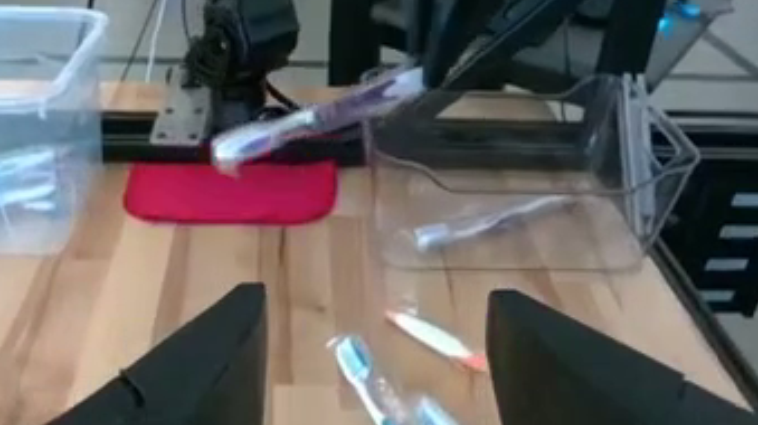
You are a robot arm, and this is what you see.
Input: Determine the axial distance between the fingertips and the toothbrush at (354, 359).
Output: Approximately 12.8 in
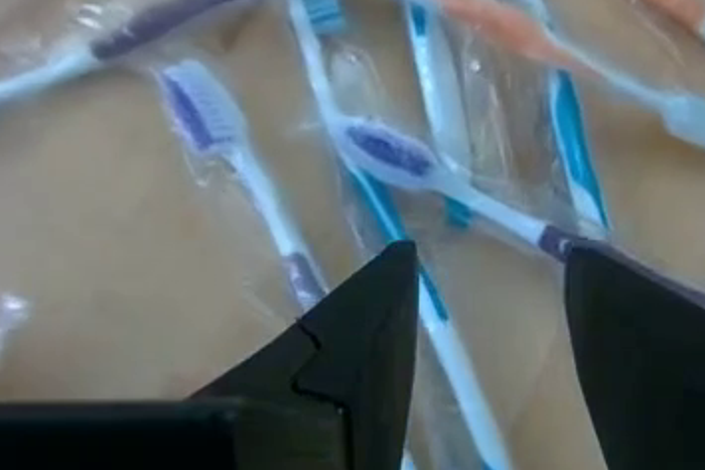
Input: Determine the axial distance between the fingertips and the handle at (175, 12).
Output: Approximately 4.1 in
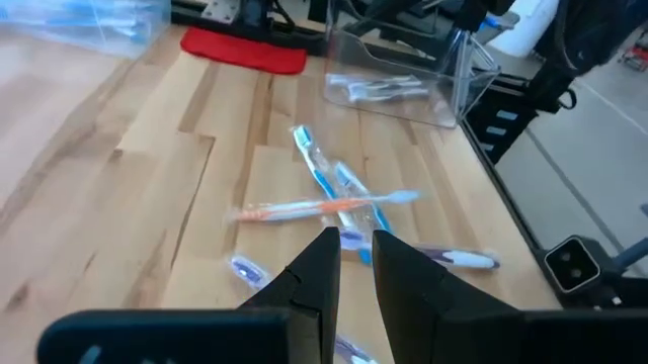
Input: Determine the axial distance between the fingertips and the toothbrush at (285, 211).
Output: Approximately 7.3 in
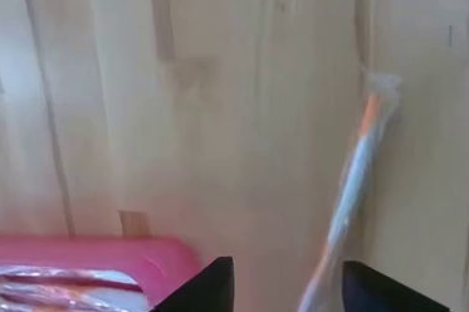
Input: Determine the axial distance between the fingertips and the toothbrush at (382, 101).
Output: Approximately 4.7 in
